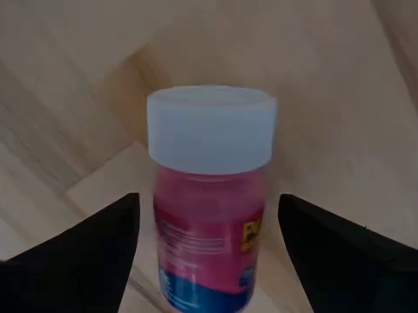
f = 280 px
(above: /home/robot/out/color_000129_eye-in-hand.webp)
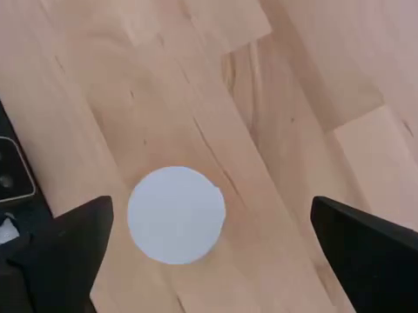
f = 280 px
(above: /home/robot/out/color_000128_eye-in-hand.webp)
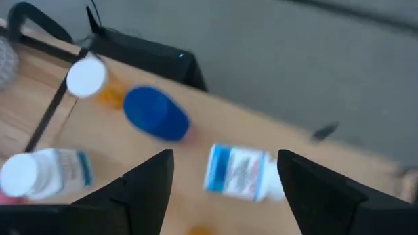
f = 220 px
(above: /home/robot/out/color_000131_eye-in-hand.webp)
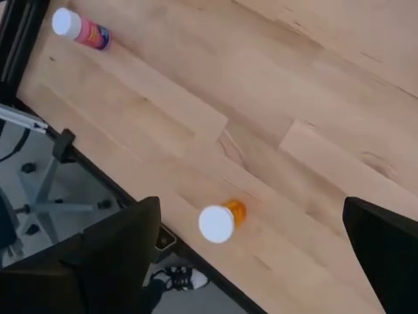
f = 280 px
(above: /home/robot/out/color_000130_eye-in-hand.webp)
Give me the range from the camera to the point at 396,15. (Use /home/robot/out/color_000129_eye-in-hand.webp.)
0.101 m
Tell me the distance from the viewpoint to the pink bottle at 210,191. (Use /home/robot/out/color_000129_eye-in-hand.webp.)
0.085 m
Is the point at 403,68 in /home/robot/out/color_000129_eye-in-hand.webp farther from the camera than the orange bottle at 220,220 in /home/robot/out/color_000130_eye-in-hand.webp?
No
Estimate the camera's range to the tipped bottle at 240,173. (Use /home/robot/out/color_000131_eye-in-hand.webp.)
0.219 m
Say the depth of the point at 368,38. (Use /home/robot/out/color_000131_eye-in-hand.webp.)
1.306 m
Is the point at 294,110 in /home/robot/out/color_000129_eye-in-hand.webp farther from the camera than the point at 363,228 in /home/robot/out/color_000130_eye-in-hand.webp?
Yes
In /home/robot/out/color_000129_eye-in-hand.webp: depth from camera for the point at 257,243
0.098 m
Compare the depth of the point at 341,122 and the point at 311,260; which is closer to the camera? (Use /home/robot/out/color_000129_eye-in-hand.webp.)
The point at 311,260
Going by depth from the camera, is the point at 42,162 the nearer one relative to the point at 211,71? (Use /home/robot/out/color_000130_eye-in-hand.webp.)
No
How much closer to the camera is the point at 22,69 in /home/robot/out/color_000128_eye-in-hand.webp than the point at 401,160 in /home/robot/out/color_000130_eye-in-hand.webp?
0.116 m
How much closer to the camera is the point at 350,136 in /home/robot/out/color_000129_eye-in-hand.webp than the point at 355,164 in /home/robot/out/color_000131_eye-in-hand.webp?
0.126 m
